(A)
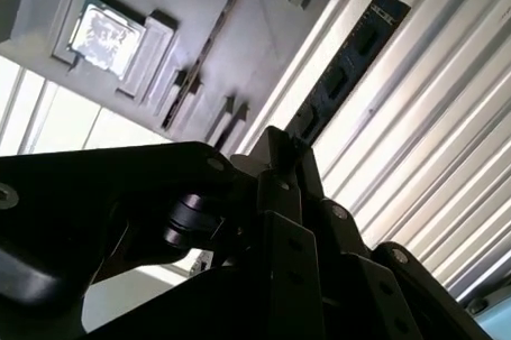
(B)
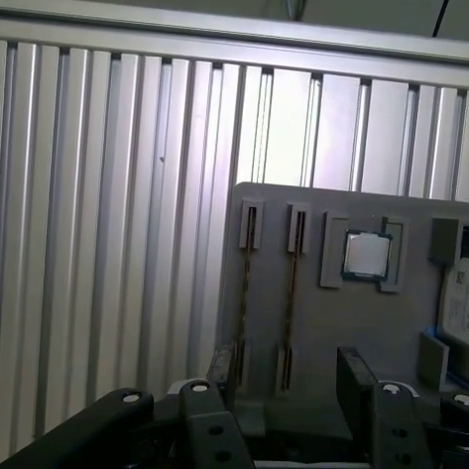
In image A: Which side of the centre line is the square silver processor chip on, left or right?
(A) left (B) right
A
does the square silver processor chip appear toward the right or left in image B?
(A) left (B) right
B
